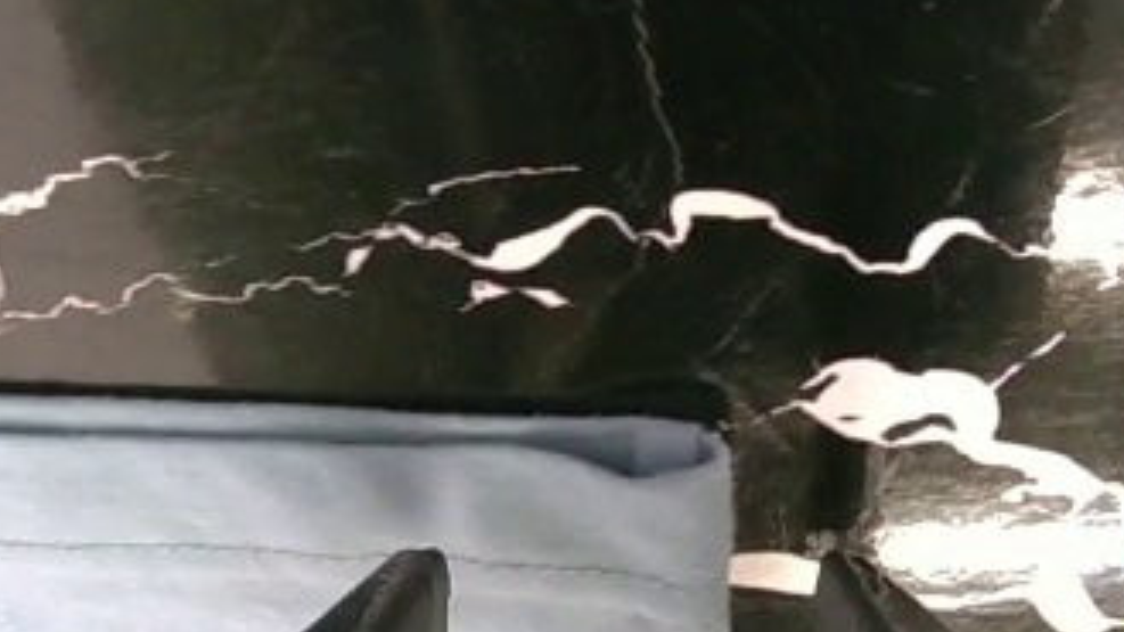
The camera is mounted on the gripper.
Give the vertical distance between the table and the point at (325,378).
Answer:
0.0 centimetres
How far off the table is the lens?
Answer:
11.8 centimetres
